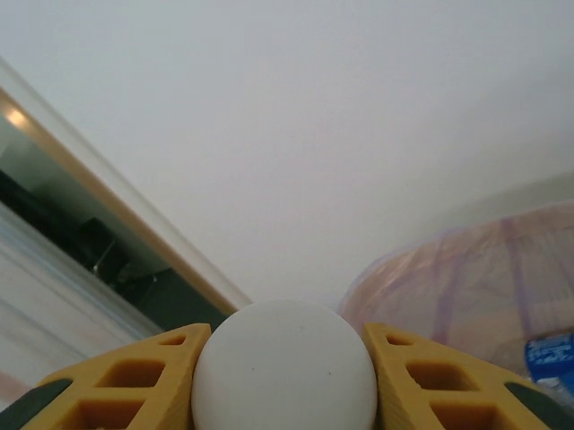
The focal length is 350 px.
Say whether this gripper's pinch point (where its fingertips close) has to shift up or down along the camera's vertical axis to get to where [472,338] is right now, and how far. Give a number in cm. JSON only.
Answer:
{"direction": "down", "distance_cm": 9.4}

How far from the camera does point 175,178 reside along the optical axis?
25.43 inches

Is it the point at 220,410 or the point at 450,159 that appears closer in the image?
the point at 220,410

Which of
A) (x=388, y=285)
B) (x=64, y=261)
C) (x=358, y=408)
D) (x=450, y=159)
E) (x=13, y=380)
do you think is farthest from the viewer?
(x=64, y=261)

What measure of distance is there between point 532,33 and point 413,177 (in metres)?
0.205

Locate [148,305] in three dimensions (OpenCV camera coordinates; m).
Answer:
(-1.384, 0.945, 3.568)

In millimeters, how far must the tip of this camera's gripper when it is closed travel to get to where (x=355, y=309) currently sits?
237

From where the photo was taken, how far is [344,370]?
0.223 ft

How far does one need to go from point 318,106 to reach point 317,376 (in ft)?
1.419

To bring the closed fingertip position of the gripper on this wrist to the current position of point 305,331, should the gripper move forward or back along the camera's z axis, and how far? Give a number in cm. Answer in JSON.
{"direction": "back", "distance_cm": 1.9}

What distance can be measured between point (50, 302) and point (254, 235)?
1.702 ft

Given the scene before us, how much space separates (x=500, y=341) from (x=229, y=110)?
1.435ft

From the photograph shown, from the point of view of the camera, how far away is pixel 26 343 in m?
0.753

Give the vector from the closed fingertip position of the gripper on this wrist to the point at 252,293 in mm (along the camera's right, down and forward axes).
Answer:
(-77, 155, 735)

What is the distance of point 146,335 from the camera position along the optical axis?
0.930 m

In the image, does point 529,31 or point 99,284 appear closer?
point 529,31

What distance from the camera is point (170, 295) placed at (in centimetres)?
339.3

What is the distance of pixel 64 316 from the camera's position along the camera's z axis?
81.5 centimetres

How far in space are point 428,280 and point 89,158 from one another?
2.118 feet

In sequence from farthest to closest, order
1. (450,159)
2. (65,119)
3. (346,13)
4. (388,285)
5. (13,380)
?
(13,380) → (65,119) → (450,159) → (346,13) → (388,285)

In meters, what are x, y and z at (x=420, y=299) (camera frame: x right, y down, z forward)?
(0.129, 0.083, 0.335)

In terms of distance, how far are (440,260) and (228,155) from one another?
369mm

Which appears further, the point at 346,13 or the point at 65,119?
the point at 65,119

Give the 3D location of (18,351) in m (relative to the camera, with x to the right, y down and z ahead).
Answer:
(-0.562, 0.293, 0.739)

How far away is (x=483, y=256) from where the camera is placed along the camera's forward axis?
0.978ft

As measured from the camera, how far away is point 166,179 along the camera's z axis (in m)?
0.654

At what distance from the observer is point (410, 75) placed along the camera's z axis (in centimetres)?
40.3
